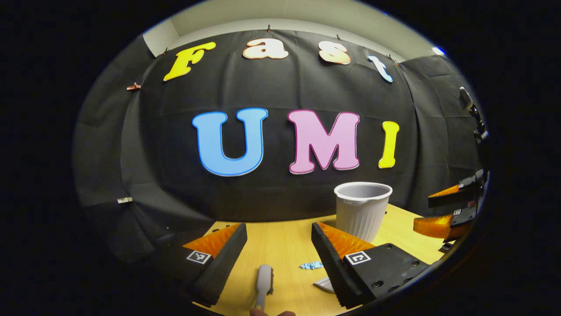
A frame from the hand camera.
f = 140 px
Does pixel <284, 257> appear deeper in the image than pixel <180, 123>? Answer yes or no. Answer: No
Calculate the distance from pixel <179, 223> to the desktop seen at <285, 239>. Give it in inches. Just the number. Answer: 21.7
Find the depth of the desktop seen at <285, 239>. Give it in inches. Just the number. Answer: 19.6
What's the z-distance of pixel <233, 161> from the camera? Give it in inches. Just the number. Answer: 20.6
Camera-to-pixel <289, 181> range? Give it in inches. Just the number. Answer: 22.5
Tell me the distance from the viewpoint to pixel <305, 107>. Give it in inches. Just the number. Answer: 20.7
